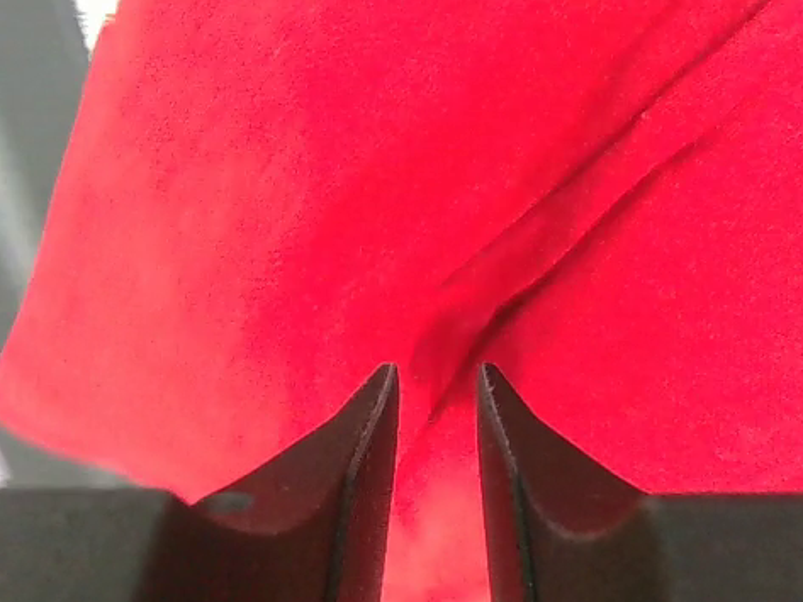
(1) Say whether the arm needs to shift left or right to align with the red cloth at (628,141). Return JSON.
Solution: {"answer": "right"}
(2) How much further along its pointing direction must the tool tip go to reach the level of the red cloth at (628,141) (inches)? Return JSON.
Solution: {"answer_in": 0.8}
